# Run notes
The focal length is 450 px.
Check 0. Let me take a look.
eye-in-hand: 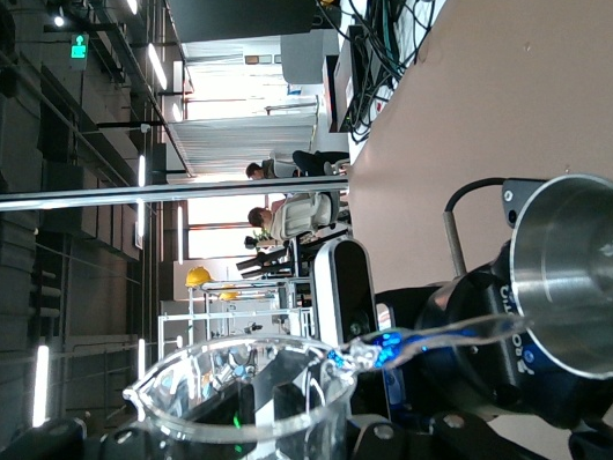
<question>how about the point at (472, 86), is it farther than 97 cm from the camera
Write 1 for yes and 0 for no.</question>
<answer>0</answer>
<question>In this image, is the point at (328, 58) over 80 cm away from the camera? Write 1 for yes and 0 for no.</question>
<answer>1</answer>
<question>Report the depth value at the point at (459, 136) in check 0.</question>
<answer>~62.3 cm</answer>
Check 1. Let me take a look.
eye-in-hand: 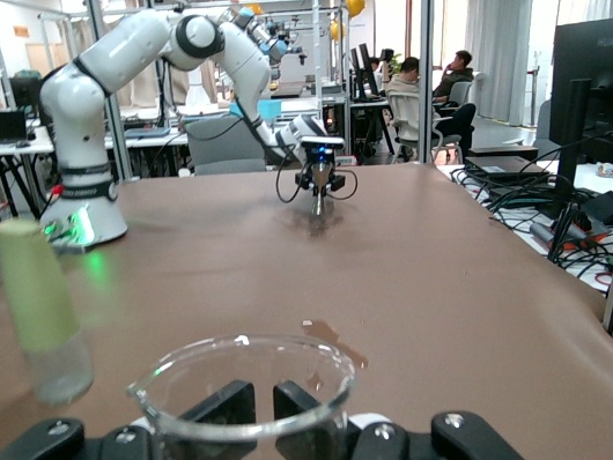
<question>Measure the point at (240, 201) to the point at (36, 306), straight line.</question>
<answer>~89.6 cm</answer>
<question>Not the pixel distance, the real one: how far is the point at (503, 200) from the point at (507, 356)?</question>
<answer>~66.2 cm</answer>
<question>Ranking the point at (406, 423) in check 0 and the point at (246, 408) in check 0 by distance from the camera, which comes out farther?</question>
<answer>the point at (406, 423) in check 0</answer>
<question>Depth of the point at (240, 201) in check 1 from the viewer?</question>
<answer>~138.8 cm</answer>
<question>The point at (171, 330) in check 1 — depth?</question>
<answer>~71.2 cm</answer>
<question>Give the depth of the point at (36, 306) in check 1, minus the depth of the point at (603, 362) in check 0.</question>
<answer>35.9 cm</answer>
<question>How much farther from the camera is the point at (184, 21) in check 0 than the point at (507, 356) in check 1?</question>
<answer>34.5 cm</answer>
